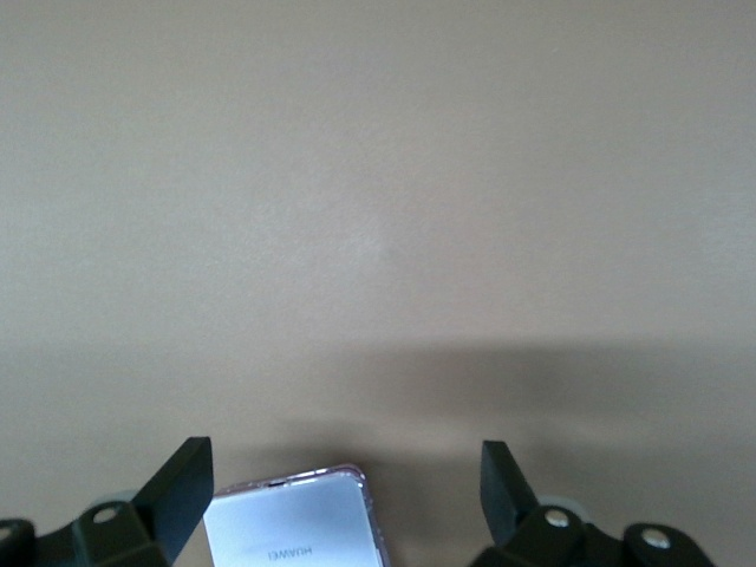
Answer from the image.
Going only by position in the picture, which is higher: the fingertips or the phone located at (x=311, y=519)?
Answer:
the fingertips
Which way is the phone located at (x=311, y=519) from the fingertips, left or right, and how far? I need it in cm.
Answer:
1.9 cm to the left
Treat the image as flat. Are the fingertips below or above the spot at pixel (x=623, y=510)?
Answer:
above
